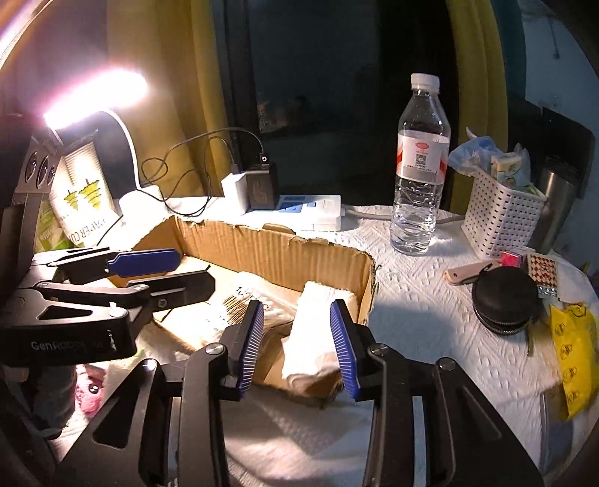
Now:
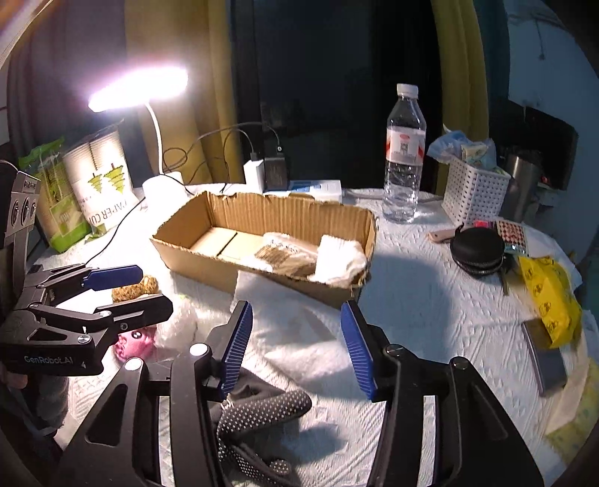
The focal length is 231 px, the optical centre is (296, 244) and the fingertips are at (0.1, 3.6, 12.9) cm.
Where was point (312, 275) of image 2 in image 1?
[286, 339]
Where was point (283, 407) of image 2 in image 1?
out of view
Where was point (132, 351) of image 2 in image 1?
[89, 406]
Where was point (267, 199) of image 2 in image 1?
[238, 231]
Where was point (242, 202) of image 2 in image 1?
[212, 231]
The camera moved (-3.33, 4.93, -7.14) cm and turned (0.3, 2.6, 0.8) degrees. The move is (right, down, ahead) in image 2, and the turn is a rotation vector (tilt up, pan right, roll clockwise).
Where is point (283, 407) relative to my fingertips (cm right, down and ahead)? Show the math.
Same point in image 1: out of view, so can't triangulate
Depth: about 13.3 cm
Right of the camera: about -1.0 cm
Down from the camera: about 11.4 cm
Offset = (right, down, depth) - fingertips = (-1.0, 11.4, 13.3) - (0.1, 3.6, 12.9) = (-1.1, 7.8, 0.4) cm
Is that point where the fingertips would close? no
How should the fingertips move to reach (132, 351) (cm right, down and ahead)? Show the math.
Same point in image 1: (89, 406)
Lens distortion: too large to triangulate
Depth: about 16.5 cm
Right of the camera: about -16.1 cm
Down from the camera: about 10.4 cm
Offset = (right, down, depth) - fingertips = (-16.1, 10.4, 16.5) - (0.1, 3.6, 12.9) = (-16.2, 6.8, 3.6) cm
Is that point where the fingertips would close? no
